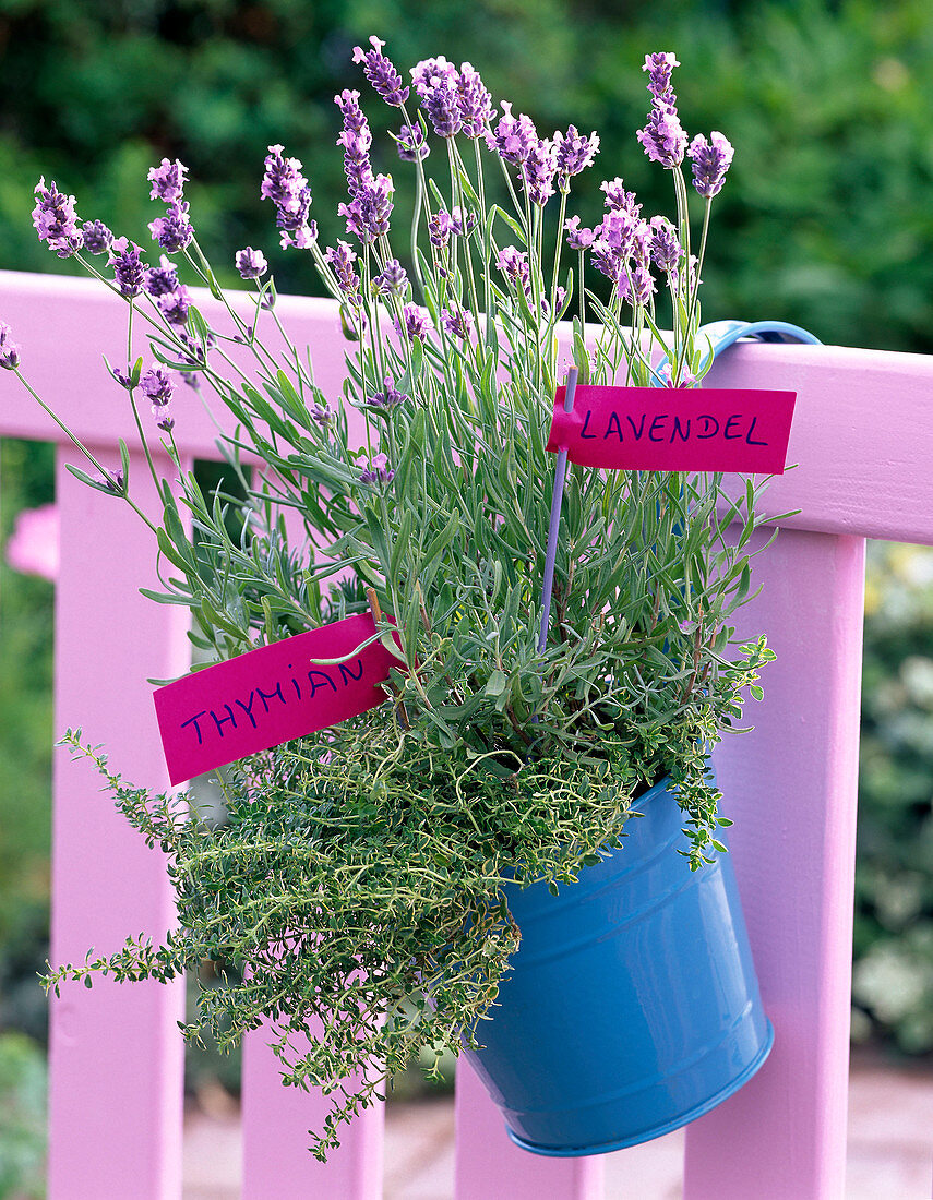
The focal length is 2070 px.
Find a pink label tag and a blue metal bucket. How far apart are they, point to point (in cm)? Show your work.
Pink label tag: at (674, 428), depth: about 78.8 cm
Blue metal bucket: at (623, 996), depth: about 84.3 cm
Gap in the image plane: about 22.8 cm
Depth gap = 84.3 - 78.8 = 5.5 cm
Straight-line distance = sqrt(gap in the image plane^2 + depth gap^2) = sqrt(22.8^2 + 5.5^2) = 23.5 cm
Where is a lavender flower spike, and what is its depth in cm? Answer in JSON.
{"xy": [662, 115], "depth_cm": 79.5}
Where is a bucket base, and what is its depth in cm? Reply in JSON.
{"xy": [657, 1129], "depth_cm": 86.4}
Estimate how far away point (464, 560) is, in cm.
80.5
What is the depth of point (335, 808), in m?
0.82
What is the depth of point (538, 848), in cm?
78.9
